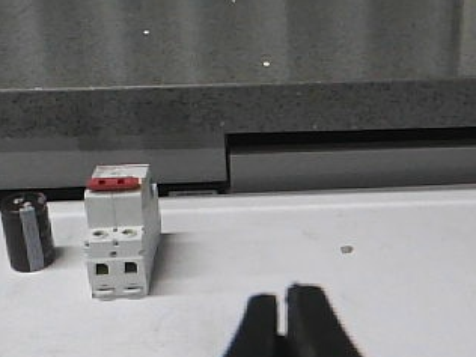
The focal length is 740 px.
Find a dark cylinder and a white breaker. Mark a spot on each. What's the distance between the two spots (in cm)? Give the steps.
Dark cylinder: at (24, 219), depth ≈ 47.8 cm
White breaker: at (122, 208), depth ≈ 45.0 cm
Difference in the image plane ≈ 6.9 cm
Depth difference = 47.8 − 45.0 = 2.8 cm
Distance = √(difference in the image plane² + depth difference²) = √(6.9² + 2.8²) = 7.4 cm
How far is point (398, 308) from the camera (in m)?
0.446
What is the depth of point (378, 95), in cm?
53.9
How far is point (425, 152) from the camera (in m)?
0.576
